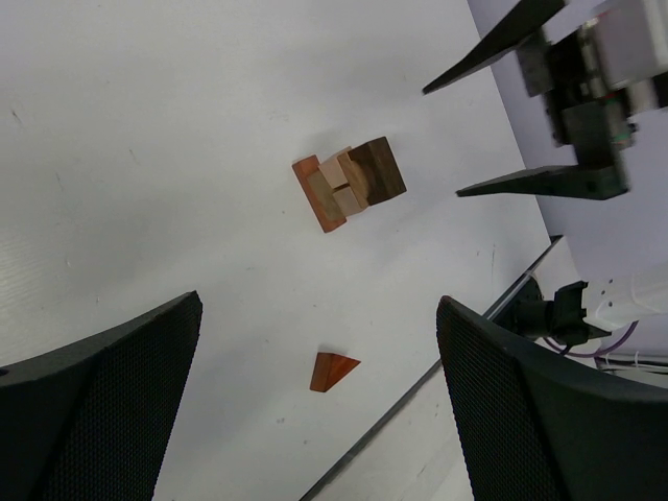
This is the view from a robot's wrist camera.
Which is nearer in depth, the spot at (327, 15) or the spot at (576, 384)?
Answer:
the spot at (576, 384)
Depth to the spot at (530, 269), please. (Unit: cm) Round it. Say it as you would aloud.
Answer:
seventy-nine centimetres
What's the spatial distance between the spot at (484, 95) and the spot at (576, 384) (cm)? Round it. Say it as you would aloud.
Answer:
eighty-two centimetres
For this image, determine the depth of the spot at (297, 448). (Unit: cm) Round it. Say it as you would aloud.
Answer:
forty-three centimetres
